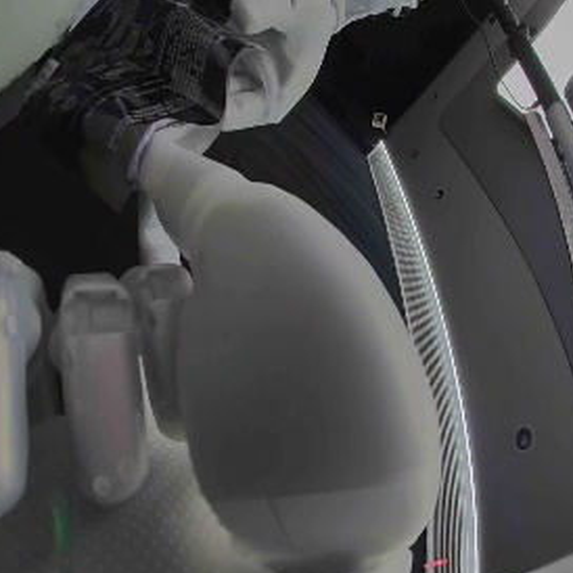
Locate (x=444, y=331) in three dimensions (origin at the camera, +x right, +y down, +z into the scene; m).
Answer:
(0.913, 0.217, 1.536)

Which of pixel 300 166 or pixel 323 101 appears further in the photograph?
pixel 323 101

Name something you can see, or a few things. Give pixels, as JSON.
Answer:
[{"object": "small dark printed packet", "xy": [147, 59]}]

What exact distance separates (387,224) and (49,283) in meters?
2.28

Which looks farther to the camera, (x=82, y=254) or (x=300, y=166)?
(x=300, y=166)

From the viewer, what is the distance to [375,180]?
261.9 centimetres

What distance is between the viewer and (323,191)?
5.188ft

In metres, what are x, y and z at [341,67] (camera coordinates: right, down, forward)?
(0.613, -1.625, 2.376)

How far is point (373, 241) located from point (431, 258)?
414 mm

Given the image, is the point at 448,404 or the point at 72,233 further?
the point at 448,404

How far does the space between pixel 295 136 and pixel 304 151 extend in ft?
0.33

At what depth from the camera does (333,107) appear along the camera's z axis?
2647 millimetres

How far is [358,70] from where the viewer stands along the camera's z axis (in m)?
2.38

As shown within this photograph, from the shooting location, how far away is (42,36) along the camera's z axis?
4.6 cm

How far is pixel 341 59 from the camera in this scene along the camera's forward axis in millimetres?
2328

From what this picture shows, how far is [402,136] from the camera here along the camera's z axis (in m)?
2.50

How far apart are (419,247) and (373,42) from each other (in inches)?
61.44

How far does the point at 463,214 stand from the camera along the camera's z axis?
1.69 meters
